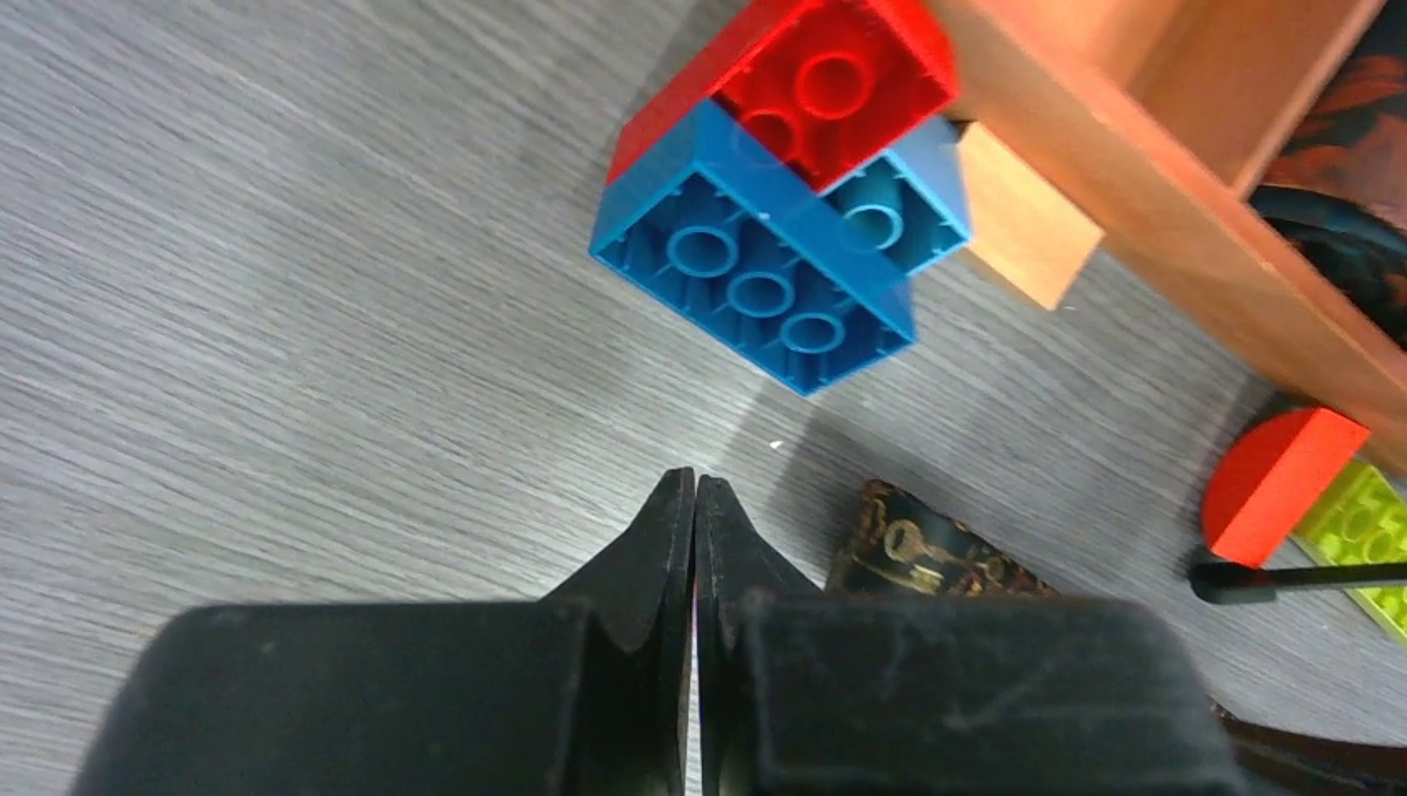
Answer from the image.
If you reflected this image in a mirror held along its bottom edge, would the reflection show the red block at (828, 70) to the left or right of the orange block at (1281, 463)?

left

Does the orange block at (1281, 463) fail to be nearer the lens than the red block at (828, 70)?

yes

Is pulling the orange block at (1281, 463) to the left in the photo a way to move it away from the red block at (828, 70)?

no

